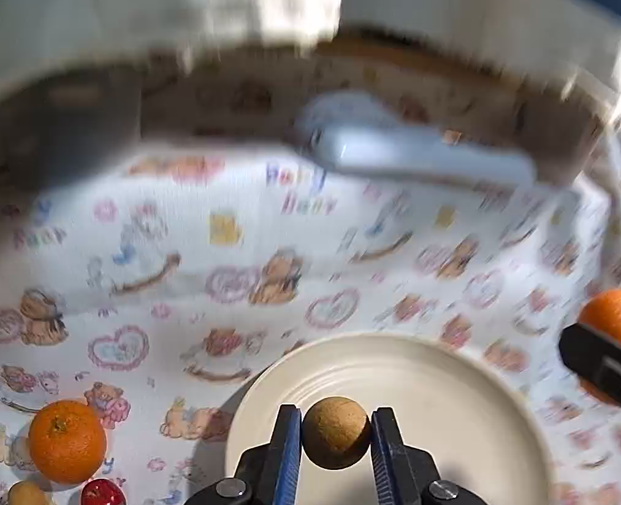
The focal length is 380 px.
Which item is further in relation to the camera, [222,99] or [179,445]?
[222,99]

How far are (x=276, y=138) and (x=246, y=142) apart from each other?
1.9 cm

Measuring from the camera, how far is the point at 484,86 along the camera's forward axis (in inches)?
13.18

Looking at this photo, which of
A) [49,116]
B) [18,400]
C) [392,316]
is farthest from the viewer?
[392,316]

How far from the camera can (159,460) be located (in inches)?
7.26

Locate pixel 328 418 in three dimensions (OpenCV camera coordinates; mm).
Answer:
(5, 50, 107)

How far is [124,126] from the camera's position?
6.58 inches

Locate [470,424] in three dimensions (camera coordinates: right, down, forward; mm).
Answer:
(109, 114, 219)

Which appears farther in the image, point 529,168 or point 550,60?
point 529,168

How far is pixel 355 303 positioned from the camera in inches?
9.56

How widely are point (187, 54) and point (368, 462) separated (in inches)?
8.44

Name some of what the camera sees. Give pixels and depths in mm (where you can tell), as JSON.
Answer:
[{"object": "cream plate", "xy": [487, 402], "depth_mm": 228}, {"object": "tiny yellow ball", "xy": [26, 500]}, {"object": "small brown round fruit", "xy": [335, 432], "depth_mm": 104}, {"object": "bench cloth", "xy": [150, 291], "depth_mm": 179}]

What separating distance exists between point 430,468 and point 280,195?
13.8 centimetres

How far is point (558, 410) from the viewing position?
0.273 m

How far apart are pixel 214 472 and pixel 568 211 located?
33.8 cm

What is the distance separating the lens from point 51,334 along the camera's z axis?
0.164m

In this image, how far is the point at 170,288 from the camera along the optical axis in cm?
18.3

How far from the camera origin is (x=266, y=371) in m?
0.219
